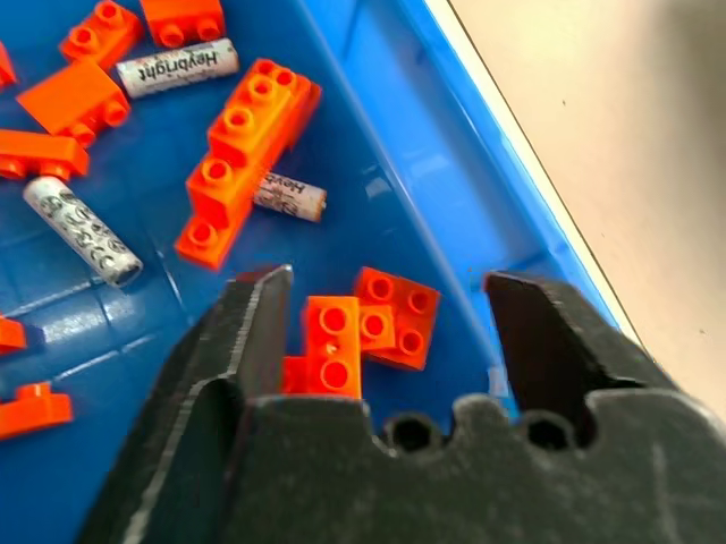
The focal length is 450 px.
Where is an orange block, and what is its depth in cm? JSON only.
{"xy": [245, 146], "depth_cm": 15.7}
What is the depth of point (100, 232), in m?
0.160
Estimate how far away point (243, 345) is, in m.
0.068
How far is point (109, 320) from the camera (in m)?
0.162
